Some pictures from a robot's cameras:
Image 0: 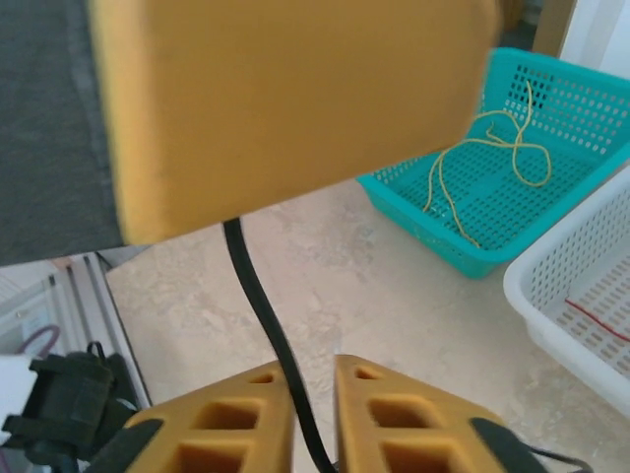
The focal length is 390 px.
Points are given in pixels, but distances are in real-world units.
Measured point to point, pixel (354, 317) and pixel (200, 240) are 285 millimeters apart.
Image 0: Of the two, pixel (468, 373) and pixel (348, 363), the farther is pixel (468, 373).
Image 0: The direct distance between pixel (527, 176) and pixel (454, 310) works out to 246 millimeters.
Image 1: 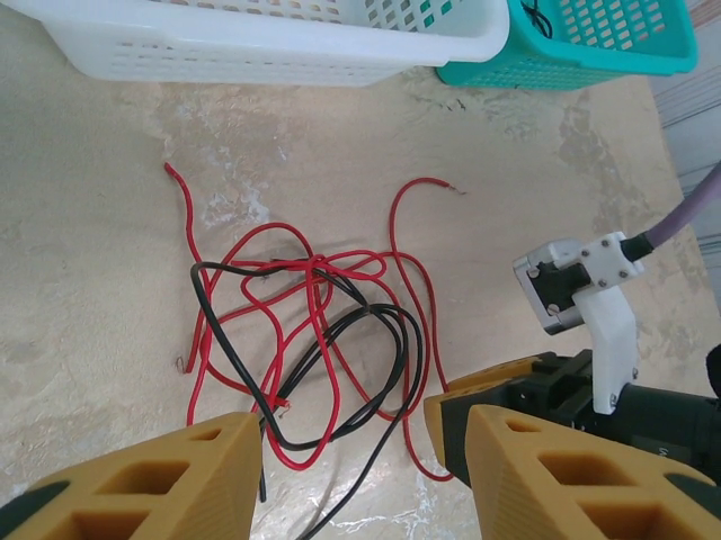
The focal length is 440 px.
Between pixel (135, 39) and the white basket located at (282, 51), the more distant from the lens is the white basket located at (282, 51).
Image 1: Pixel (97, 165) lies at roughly 233 millimeters from the camera.
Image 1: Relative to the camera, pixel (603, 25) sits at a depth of 443 millimeters.
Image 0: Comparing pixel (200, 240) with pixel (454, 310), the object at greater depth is pixel (200, 240).
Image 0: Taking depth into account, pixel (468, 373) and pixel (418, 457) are 402 millimeters apart.
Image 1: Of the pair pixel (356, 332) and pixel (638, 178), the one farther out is pixel (638, 178).
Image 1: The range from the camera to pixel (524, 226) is 397 millimeters.
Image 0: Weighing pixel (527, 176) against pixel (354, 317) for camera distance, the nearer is pixel (354, 317).
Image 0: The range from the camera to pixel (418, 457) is 60 millimeters.
